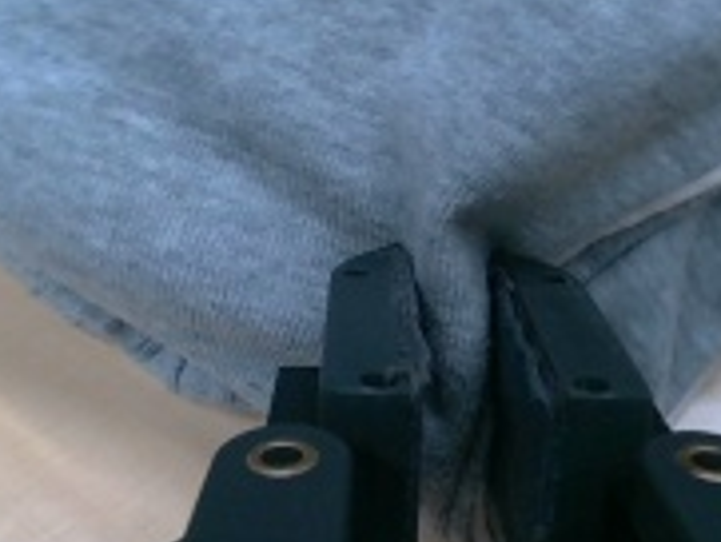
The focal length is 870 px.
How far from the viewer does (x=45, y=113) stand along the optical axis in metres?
0.099

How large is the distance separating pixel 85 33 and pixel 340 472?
0.060 metres

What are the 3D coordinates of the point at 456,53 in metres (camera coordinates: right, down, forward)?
(0.010, -0.023, 0.092)

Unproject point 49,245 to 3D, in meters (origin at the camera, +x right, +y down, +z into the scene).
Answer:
(-0.036, -0.003, 0.102)

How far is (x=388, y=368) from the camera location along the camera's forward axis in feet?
0.252

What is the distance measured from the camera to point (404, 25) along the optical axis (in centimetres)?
9.4

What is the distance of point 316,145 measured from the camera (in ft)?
0.318

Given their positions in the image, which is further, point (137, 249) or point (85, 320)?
point (85, 320)

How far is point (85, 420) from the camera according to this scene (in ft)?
0.417

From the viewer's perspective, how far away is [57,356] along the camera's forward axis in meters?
0.133

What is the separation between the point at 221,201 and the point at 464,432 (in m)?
0.037

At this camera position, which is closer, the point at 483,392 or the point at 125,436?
the point at 483,392

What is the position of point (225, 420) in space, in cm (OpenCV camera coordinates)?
(-1.8, 2.0, 11.3)

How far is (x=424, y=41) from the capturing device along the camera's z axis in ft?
0.306

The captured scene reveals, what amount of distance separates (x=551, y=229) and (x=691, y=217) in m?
0.019

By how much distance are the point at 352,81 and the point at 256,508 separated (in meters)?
0.050

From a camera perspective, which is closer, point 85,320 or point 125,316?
point 125,316

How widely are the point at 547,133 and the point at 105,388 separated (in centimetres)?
7.6

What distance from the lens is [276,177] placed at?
9.9 centimetres

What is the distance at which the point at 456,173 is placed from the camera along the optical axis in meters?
0.092
